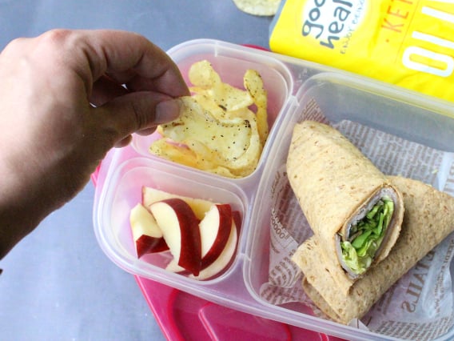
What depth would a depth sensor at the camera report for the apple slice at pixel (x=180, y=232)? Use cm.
The apple slice at pixel (x=180, y=232) sits about 49.3 cm away.
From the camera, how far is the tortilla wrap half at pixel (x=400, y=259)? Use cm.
I'd say 49.4 cm.
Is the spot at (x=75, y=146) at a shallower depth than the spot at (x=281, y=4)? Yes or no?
yes
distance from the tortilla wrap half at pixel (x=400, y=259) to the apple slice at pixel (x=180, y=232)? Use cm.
Around 14.7 cm.
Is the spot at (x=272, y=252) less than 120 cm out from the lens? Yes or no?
yes
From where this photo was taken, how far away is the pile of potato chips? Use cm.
49.6 cm, roughly.
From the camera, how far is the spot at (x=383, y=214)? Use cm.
About 47.5 cm from the camera.
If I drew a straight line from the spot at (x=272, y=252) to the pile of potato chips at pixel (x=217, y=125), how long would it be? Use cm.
About 10.0 cm.
